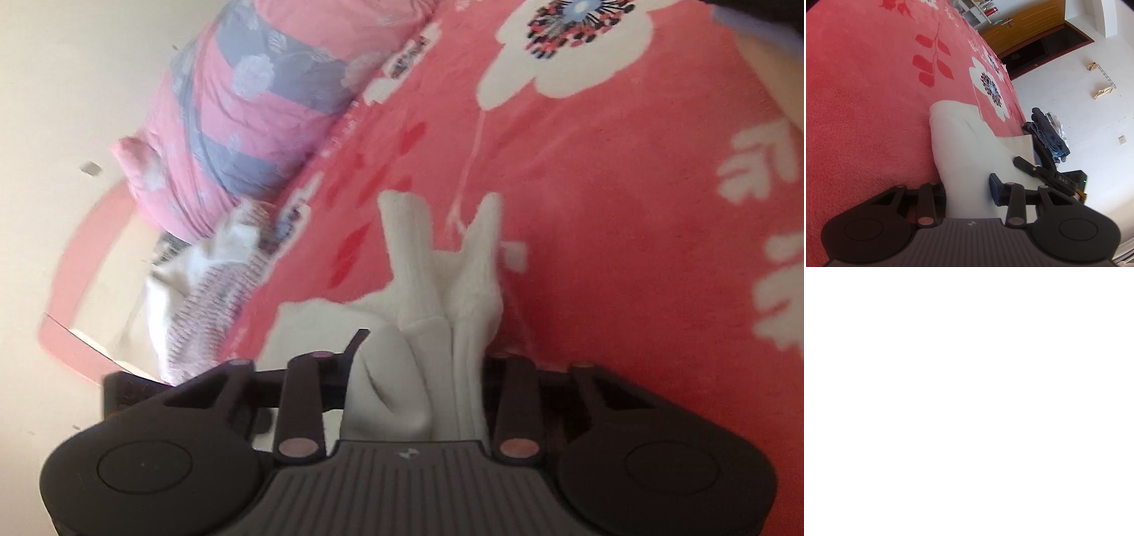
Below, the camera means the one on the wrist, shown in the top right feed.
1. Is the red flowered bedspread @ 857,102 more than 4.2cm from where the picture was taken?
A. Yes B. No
A
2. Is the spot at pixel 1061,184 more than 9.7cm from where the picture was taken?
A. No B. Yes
B
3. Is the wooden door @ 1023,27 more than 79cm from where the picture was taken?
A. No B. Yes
B
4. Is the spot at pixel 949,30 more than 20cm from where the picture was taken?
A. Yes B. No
A
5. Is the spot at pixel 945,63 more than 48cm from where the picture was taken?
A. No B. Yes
A
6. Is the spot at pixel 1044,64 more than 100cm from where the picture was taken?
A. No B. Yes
B
